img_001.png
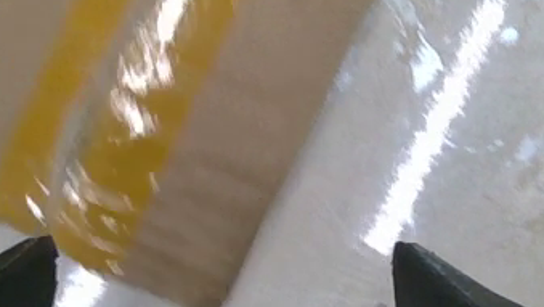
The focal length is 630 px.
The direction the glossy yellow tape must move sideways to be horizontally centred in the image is right.
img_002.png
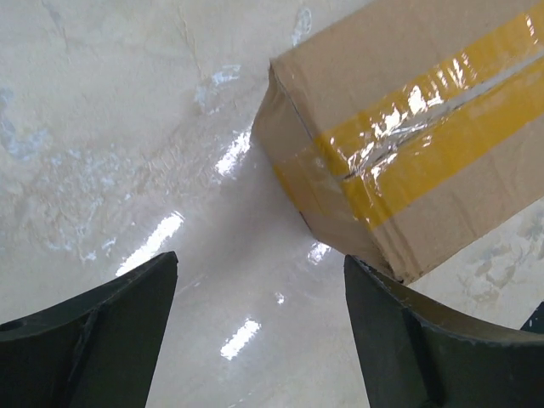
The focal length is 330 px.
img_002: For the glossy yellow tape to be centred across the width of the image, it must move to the left.
